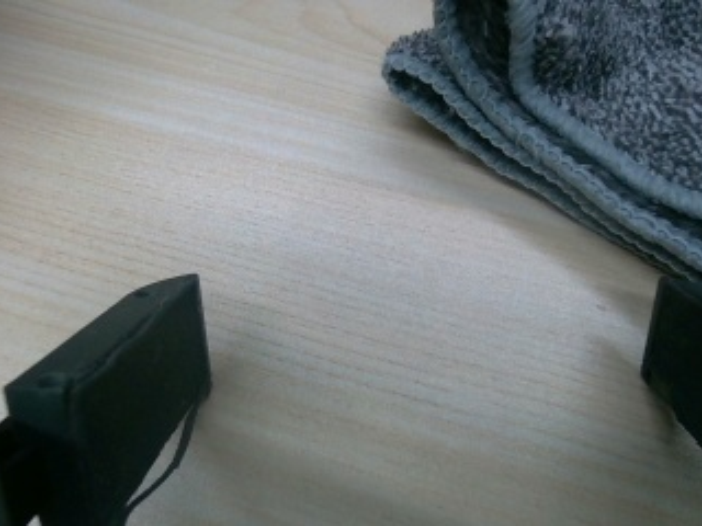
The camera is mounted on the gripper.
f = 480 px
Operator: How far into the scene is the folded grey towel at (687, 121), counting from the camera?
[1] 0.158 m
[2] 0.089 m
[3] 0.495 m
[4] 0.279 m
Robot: 2
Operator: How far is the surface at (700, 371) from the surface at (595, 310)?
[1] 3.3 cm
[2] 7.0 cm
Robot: 1
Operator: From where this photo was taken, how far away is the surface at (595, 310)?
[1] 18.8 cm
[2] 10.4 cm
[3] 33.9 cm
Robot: 2
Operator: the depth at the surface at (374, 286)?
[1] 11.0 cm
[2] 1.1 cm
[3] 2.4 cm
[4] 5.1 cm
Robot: 1
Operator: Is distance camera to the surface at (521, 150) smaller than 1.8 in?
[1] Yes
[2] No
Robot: 2
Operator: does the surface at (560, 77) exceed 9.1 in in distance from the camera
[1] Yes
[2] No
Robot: 2
